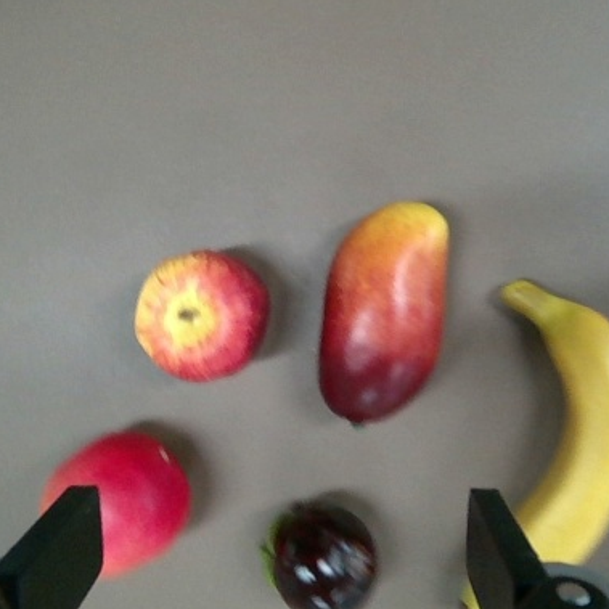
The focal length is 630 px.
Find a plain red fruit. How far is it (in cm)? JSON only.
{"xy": [126, 502], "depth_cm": 32.7}
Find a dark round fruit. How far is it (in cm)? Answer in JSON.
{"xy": [322, 559], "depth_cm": 32.8}
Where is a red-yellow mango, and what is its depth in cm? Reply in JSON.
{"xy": [383, 310], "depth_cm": 31.3}
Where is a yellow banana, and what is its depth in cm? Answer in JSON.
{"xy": [592, 439], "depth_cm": 32.6}
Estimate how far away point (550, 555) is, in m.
0.33
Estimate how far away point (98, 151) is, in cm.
38.1
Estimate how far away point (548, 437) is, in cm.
36.4
